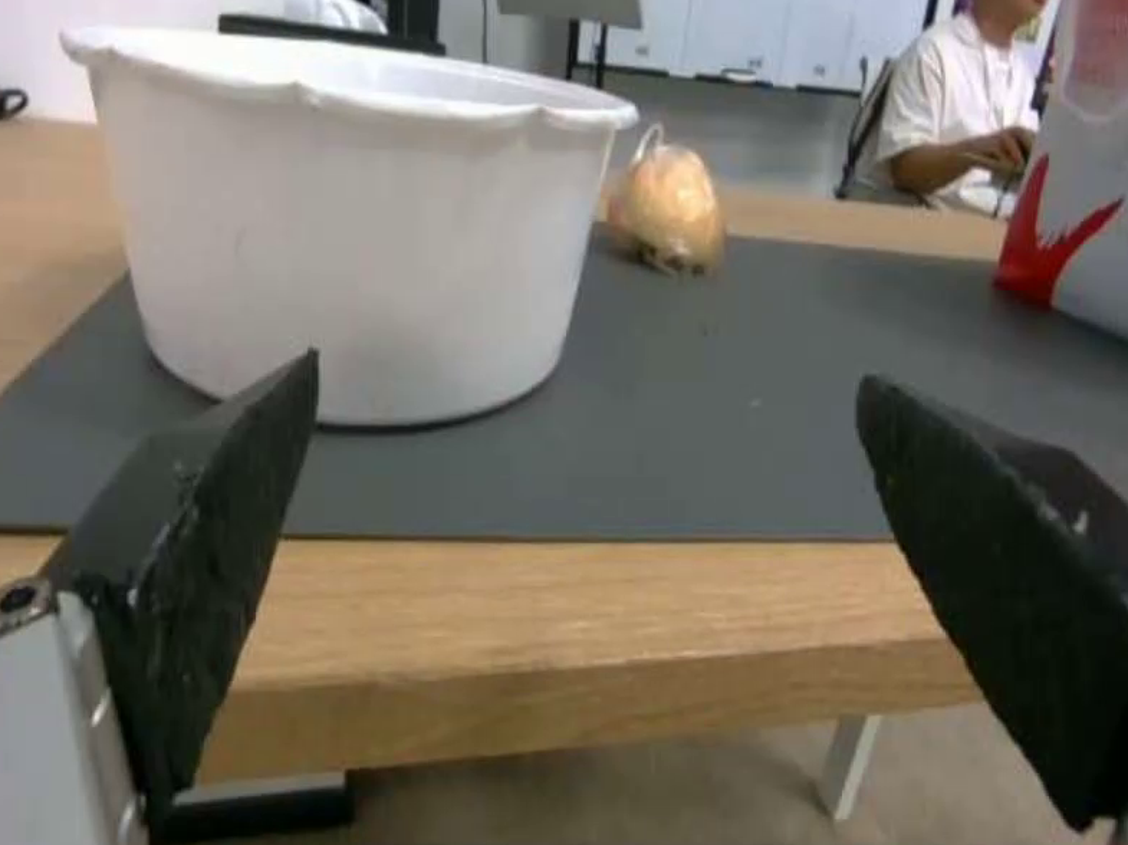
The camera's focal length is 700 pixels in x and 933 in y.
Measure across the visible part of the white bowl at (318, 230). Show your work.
True size: about 17.9 cm
Edges: (121, 202), (581, 268)
Size in the image = sqrt((581 - 121)^2 + (268 - 202)^2) = 465 px
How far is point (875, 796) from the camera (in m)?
1.218
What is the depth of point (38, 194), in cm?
49.1
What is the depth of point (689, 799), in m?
1.171
